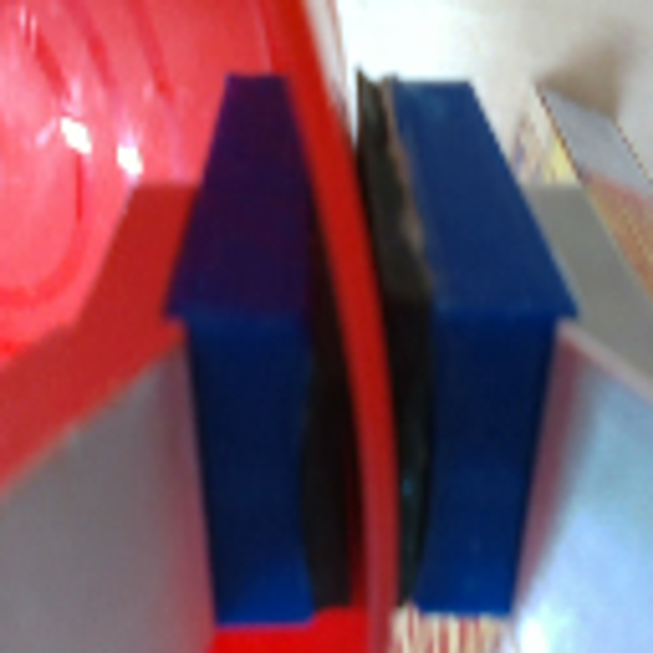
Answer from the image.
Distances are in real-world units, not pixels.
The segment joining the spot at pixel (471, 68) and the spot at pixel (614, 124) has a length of 0.057 meters.
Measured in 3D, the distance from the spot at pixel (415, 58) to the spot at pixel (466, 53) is 0.018 meters.
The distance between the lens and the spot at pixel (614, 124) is 0.232 meters.
